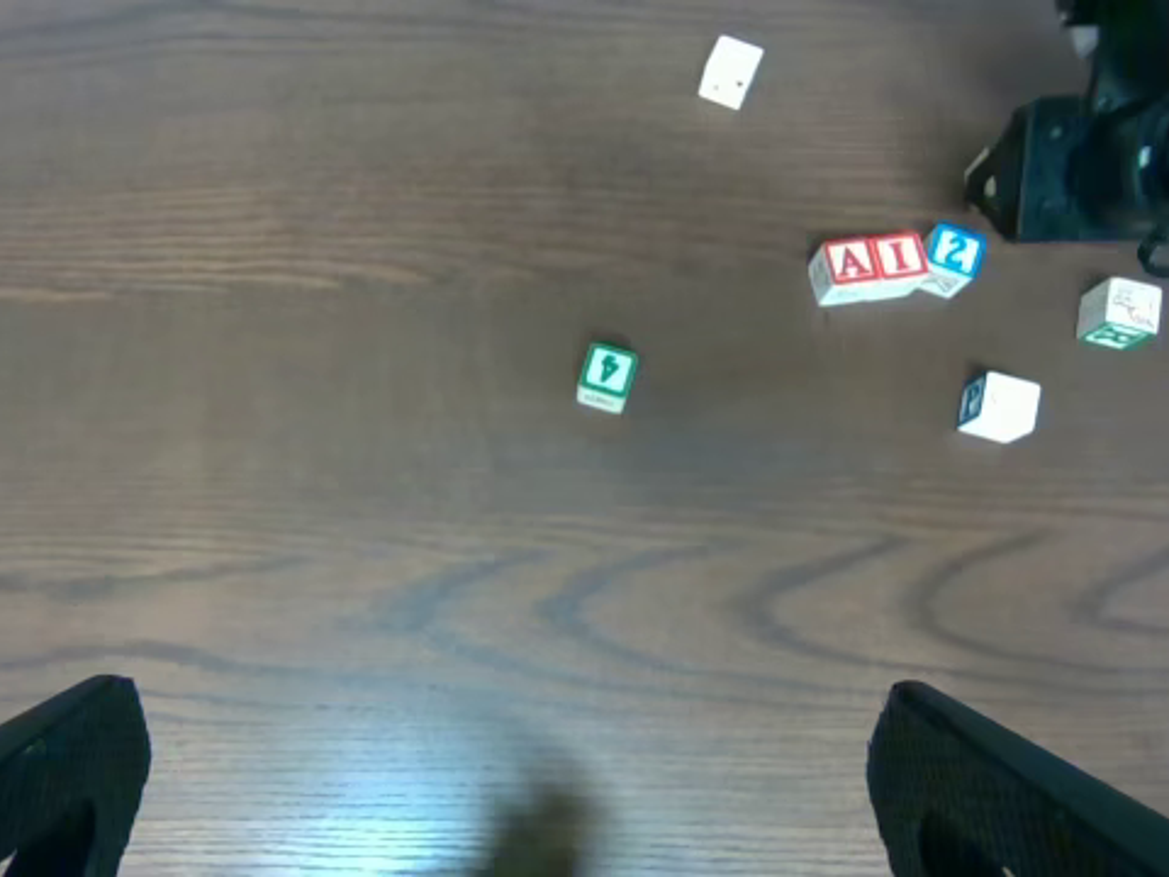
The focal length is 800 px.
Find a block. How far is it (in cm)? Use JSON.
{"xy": [999, 400], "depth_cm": 45.4}
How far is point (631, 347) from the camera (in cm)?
50.7
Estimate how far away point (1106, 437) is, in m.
0.476
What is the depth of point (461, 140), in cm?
55.4
